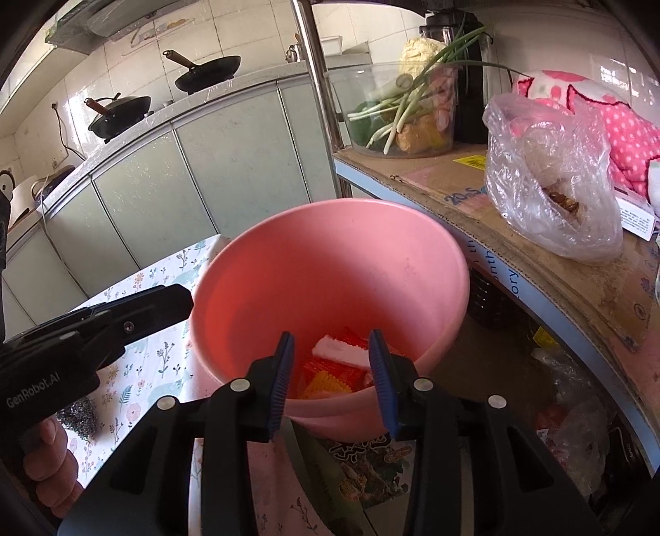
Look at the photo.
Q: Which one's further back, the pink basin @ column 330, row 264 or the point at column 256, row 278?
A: pink basin @ column 330, row 264
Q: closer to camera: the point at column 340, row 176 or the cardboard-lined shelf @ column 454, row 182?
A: cardboard-lined shelf @ column 454, row 182
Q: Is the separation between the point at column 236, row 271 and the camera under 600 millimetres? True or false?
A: true
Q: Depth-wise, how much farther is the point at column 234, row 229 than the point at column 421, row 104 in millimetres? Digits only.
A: 666
